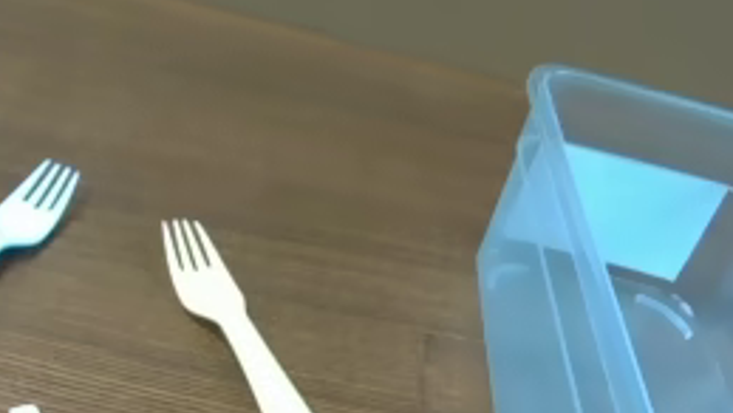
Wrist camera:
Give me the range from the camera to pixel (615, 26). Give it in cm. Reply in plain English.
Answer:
The camera is 62.6 centimetres from pixel (615, 26).
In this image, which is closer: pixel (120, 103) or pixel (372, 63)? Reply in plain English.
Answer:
Pixel (120, 103) is closer to the camera.
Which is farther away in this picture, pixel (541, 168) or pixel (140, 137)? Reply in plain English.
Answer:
Farther: pixel (140, 137)
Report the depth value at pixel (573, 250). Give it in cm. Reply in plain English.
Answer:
I'd say 31.4 centimetres.
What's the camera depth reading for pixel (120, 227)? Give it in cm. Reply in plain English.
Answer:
39.4 centimetres from the camera.
